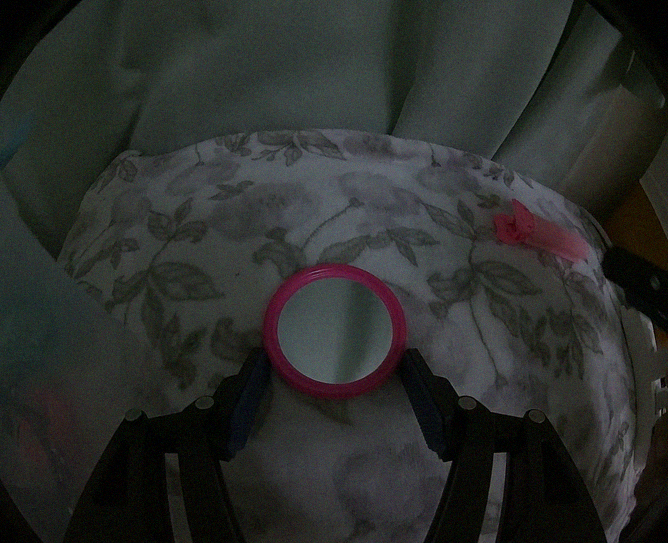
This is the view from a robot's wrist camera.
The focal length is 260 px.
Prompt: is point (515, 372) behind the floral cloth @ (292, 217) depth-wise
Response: no

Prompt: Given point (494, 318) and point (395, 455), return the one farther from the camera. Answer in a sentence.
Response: That's point (494, 318).

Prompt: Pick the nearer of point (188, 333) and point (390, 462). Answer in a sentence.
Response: The nearer one is point (390, 462).

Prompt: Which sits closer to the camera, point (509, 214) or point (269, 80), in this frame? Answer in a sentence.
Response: It's point (269, 80).

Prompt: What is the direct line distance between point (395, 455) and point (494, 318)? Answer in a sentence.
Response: I get 3.9 inches.

